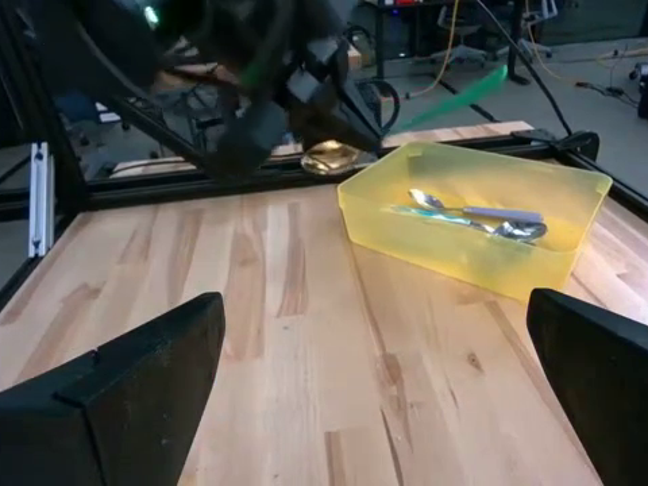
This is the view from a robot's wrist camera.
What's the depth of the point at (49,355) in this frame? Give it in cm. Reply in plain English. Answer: Somewhere near 40.7 cm.
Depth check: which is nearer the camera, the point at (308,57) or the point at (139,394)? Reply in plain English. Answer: Should be the point at (139,394).
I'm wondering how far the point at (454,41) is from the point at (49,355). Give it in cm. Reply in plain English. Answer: Somewhere around 505.6 cm.
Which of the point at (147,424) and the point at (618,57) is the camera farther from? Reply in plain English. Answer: The point at (618,57) is more distant.
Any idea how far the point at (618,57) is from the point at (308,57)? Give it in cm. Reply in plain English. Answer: I'd say 557.8 cm.
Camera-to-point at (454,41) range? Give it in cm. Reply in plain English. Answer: The depth is 462.6 cm.
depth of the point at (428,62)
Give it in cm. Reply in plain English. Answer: It's about 470.5 cm away.
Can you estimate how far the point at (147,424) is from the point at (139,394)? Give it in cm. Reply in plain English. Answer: Roughly 0.6 cm in a straight line.
